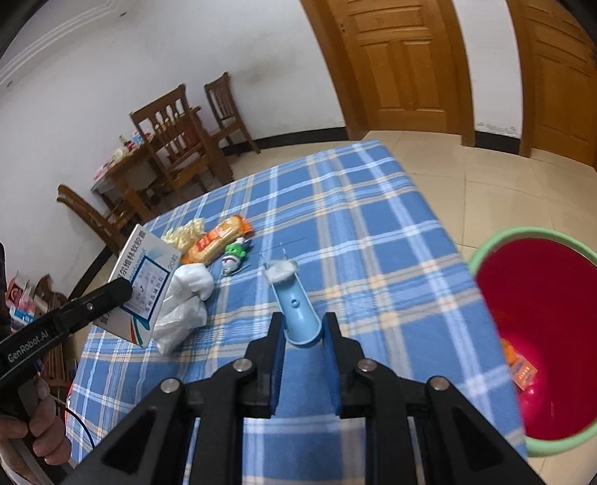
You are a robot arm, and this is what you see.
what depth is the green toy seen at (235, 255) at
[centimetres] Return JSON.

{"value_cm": 26.0}

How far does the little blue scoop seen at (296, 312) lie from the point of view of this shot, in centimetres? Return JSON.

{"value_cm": 13.1}

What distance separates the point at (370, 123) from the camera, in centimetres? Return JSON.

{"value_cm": 178.8}

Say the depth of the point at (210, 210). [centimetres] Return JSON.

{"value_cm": 40.8}

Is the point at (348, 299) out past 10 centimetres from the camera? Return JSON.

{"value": true}

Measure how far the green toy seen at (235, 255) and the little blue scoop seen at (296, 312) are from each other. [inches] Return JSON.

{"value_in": 5.8}

